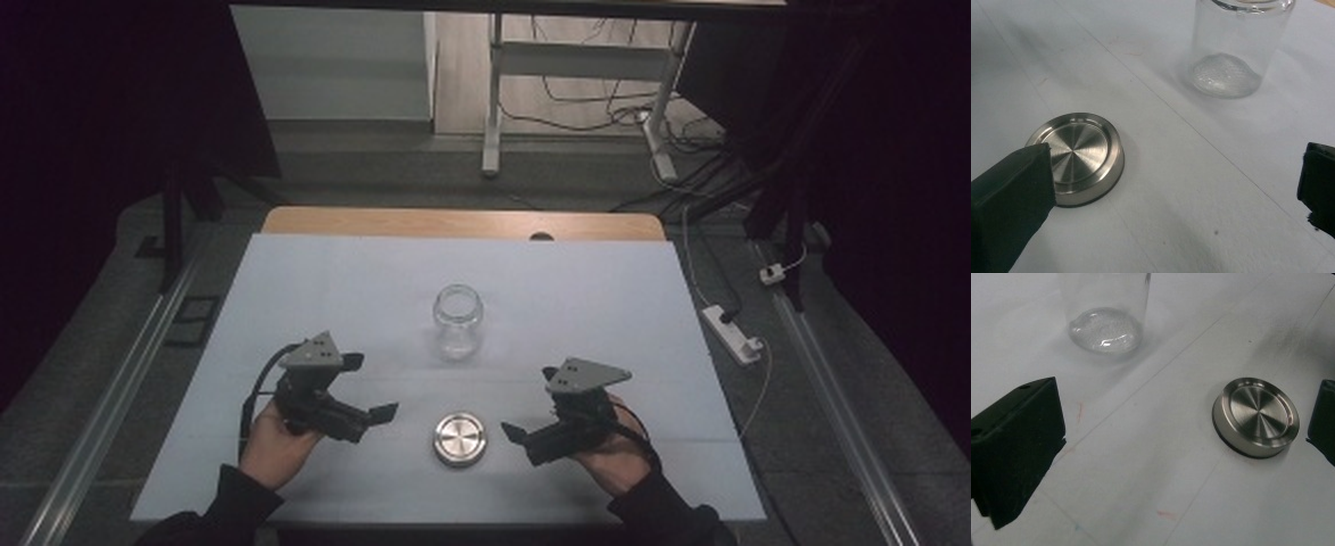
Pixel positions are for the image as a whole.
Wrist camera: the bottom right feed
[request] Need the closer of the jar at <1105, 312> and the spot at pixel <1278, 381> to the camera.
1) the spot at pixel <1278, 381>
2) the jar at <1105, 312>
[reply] 2) the jar at <1105, 312>
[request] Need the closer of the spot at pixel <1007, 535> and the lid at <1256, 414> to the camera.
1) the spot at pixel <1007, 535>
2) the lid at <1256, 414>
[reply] 1) the spot at pixel <1007, 535>
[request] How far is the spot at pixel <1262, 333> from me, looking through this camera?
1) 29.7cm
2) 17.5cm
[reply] 1) 29.7cm
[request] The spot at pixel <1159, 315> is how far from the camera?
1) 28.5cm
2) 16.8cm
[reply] 1) 28.5cm
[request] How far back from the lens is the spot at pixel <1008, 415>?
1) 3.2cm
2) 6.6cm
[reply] 2) 6.6cm
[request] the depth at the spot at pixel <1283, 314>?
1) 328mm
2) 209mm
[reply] 1) 328mm
